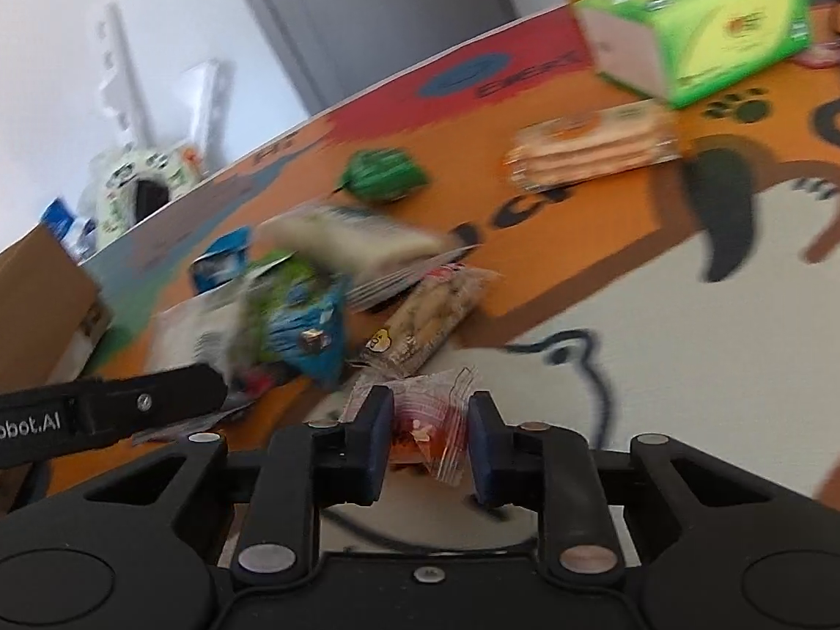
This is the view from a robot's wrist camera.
* **depth of the green snack at (386, 175):** 32cm
* **the green snack at (386, 175) - width:** 3cm
* **the green snack at (386, 175) overall length:** 5cm
